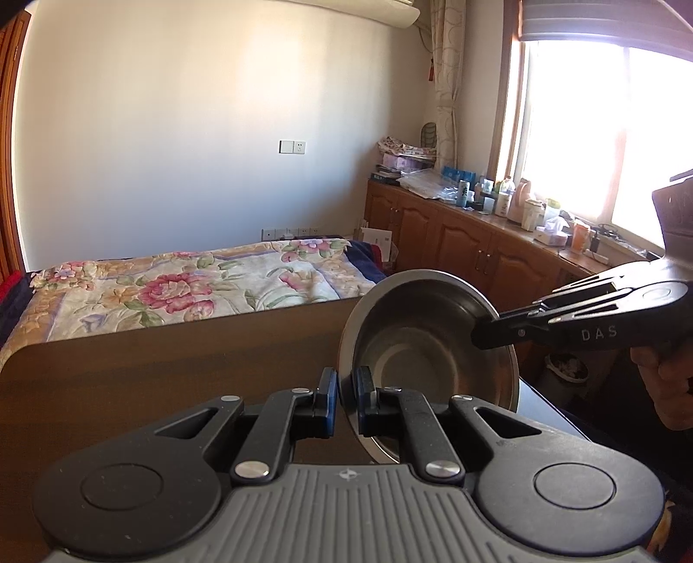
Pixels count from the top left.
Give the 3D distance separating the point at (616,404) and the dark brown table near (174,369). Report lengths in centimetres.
~97.3 centimetres
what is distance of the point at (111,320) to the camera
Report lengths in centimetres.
73.3 centimetres or so.
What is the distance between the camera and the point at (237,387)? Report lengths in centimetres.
30.0 centimetres from the camera.
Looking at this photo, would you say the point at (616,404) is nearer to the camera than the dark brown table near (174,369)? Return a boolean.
False
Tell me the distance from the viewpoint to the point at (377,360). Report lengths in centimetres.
Around 18.9 centimetres.
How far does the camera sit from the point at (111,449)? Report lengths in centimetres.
I'd say 5.5 centimetres.
